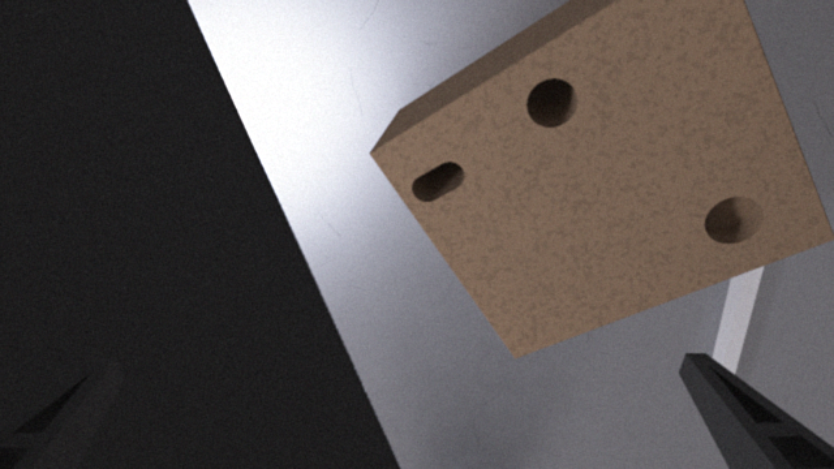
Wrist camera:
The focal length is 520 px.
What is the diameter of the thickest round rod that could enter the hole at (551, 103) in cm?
2
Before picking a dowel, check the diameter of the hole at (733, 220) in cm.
2
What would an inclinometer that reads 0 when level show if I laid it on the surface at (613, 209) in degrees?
0
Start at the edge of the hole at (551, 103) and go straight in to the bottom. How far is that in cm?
4
